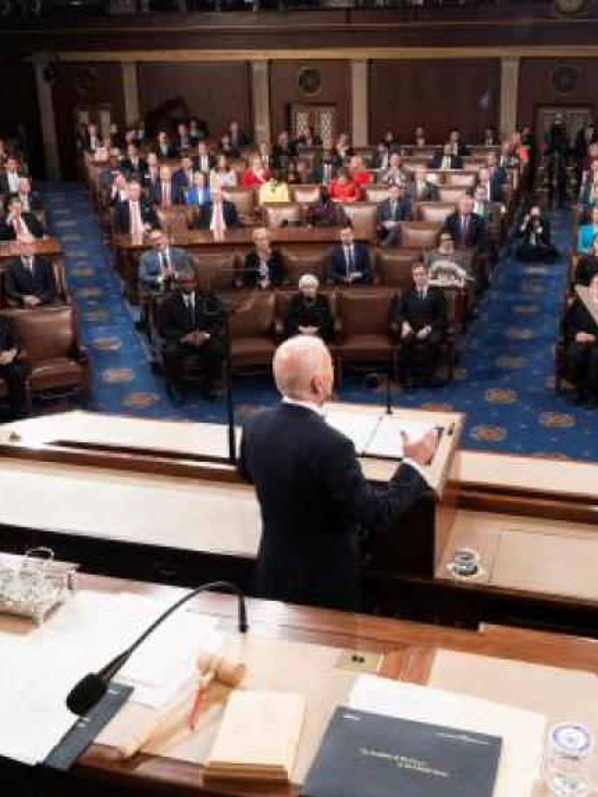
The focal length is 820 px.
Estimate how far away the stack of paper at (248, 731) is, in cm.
170.3
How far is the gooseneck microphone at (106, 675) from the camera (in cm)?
169.1
